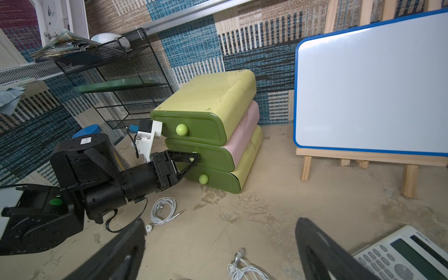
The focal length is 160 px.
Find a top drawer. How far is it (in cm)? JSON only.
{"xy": [201, 114], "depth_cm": 28.9}
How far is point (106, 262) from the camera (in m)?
0.064
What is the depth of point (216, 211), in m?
0.388
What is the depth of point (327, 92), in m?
0.316
